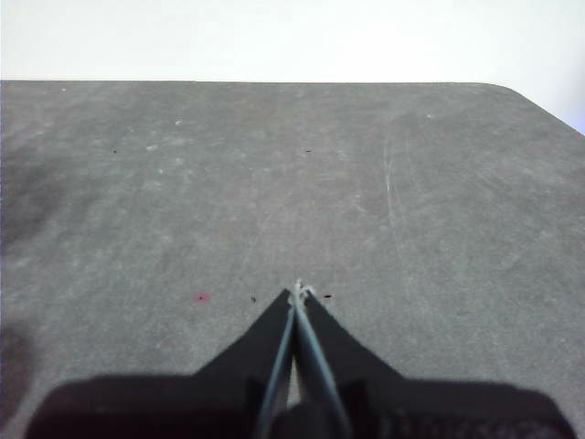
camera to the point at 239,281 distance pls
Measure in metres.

0.309 m.

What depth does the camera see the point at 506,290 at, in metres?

0.308 m.

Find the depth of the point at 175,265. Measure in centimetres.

32.2 cm.

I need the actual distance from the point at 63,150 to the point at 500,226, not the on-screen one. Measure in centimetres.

47.9 cm.

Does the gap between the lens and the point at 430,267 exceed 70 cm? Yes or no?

No.

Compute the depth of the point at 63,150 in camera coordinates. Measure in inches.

19.1 in.

